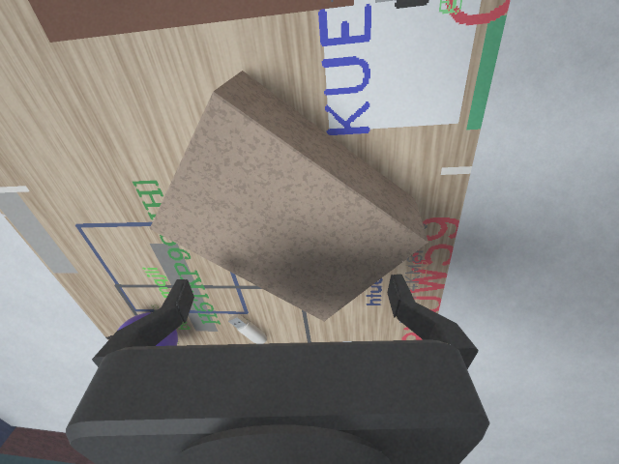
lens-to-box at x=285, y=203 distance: 15 cm
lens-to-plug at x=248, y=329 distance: 28 cm
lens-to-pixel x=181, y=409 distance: 9 cm
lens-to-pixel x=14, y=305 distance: 32 cm
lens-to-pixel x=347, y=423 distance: 8 cm
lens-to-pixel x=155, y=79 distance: 16 cm
